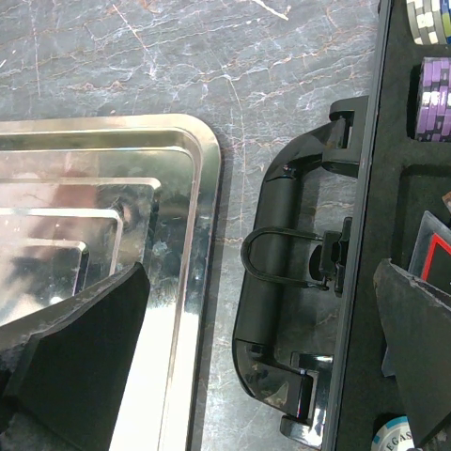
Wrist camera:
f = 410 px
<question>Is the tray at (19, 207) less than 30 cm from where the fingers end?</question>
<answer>Yes</answer>
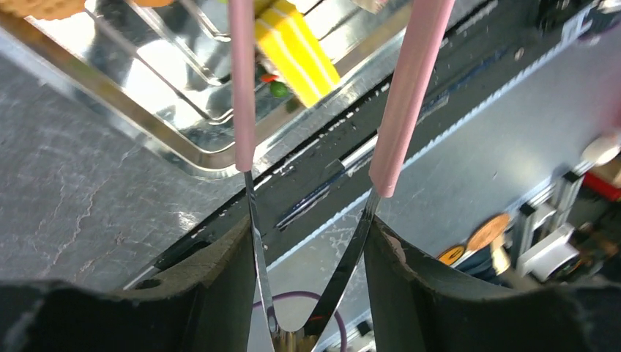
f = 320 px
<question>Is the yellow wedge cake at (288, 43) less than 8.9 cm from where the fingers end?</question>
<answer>No</answer>
